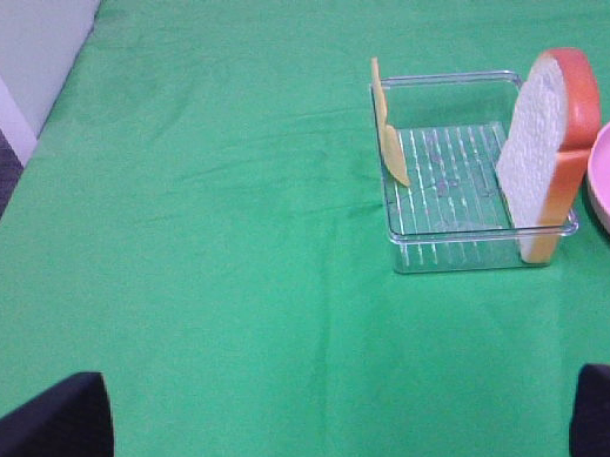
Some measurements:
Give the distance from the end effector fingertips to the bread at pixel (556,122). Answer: About 30.3 centimeters from the bread at pixel (556,122).
